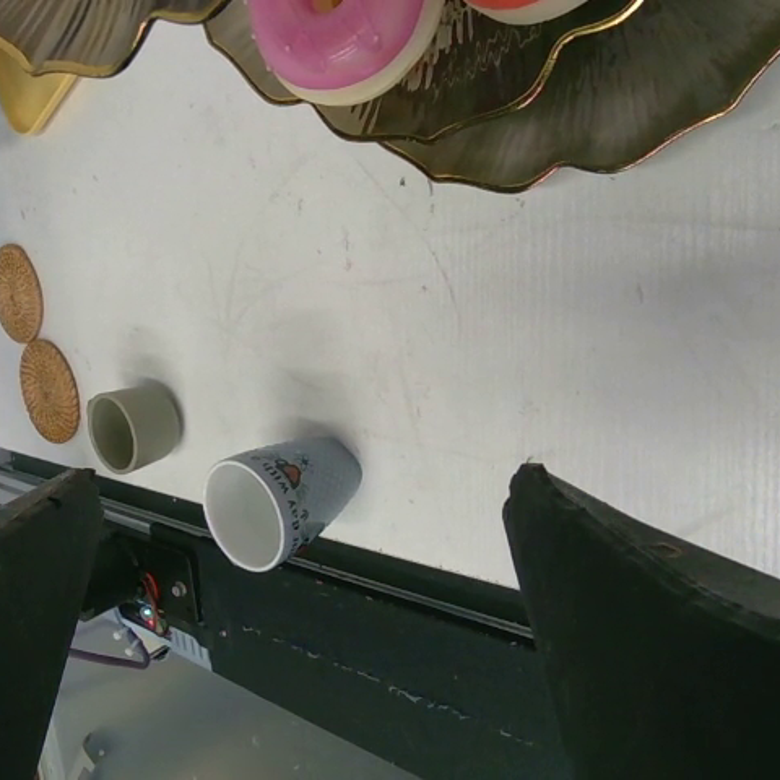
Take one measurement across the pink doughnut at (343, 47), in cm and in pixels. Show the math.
True size: about 5.4 cm
Edges: (262, 52), (424, 52)
Apparent size = 424 - 262 = 162 px
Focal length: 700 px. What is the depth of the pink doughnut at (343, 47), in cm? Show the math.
Distance from the camera = focal length * true size / apparent size = 700 * 5.4 / 162 = 23.3 cm
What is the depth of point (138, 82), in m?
0.519
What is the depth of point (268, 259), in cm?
47.2
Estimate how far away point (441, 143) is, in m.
0.334
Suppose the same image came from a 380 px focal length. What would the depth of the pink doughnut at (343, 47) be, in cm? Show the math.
Distance from the camera = focal length * true size / apparent size = 380 * 5.4 / 162 = 12.7 cm
